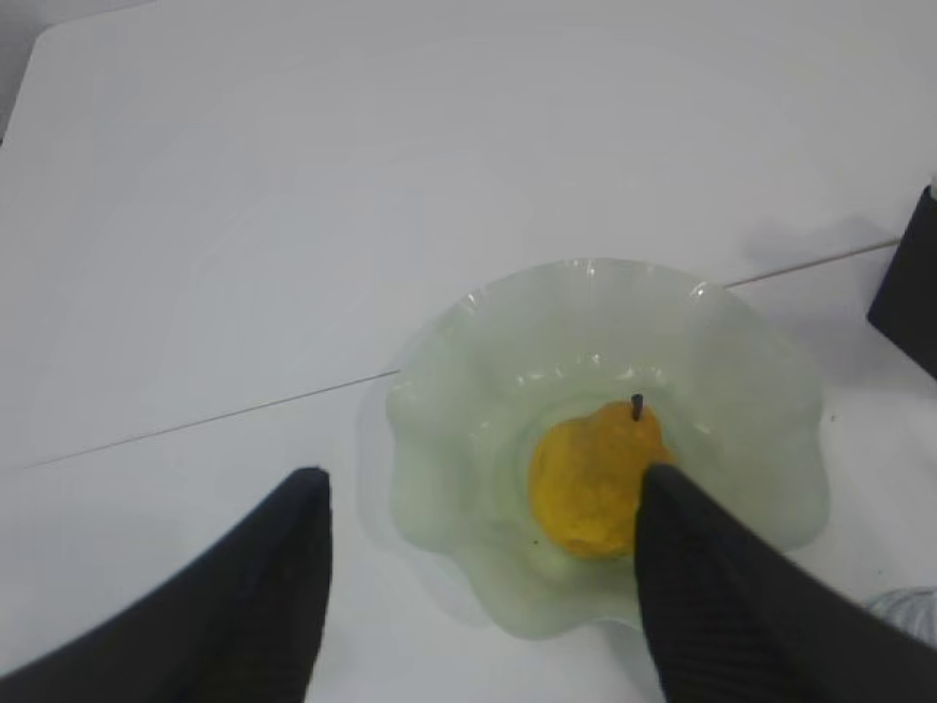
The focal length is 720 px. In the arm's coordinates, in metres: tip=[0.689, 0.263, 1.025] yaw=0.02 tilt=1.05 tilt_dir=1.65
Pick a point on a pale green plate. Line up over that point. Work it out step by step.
Pale green plate: at (439, 381)
Spot straight below the gripper: below the picture
Offset right in the picture ≈ -0.043 m
Offset up in the picture ≈ 0.181 m
Picture right, in the arm's axes = (cos(yaw), sin(yaw)) = (cos(0.02), sin(0.02)) = (1.000, 0.020)
Picture up, in the arm's axes = (-sin(yaw), cos(yaw)) = (-0.020, 1.000)
Move = offset right * picture right + offset up * picture up = -0.043 * (1.000, 0.020) + 0.181 * (-0.020, 1.000) = (-0.047, 0.180) m
Goal = tip + move = (0.689, 0.263) + (-0.047, 0.180) = (0.642, 0.443) m
Length of the move = sqrt((-0.047)^2 + 0.180^2) = 0.186 m
Already lined up (within 0.02 m)? 0.186 >= 0.02, so no
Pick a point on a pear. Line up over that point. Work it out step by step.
Pear: at (587, 482)
Spot straight below the gripper: below the picture
Offset right in the picture ≈ 0.032 m
Offset up in the picture ≈ 0.102 m
Picture right, in the arm's axes = (cos(yaw), sin(yaw)) = (cos(0.02), sin(0.02)) = (1.000, 0.020)
Picture up, in the arm's axes = (-sin(yaw), cos(yaw)) = (-0.020, 1.000)
Move = offset right * picture right + offset up * picture up = 0.032 * (1.000, 0.020) + 0.102 * (-0.020, 1.000) = (0.030, 0.103) m
Goal = tip + move = (0.689, 0.263) + (0.030, 0.103) = (0.719, 0.366) m
Length of the move = sqrt(0.030^2 + 0.103^2) = 0.107 m
Already lined up (within 0.02 m)? 0.107 >= 0.02, so no
